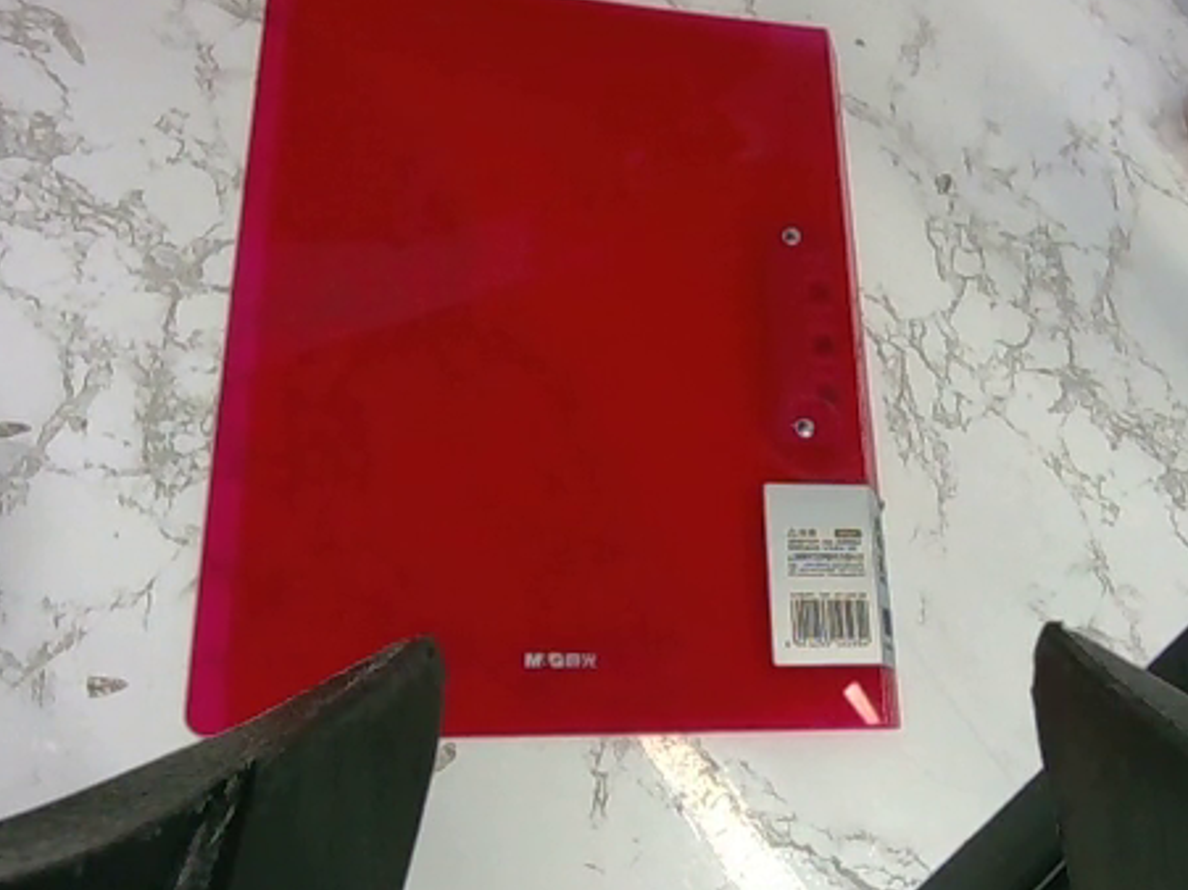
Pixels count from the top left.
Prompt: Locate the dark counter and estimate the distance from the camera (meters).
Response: Dark counter not found.

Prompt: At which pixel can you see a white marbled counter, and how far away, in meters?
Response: 1070,396, 0.47 meters

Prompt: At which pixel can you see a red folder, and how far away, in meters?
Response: 517,343, 0.39 meters

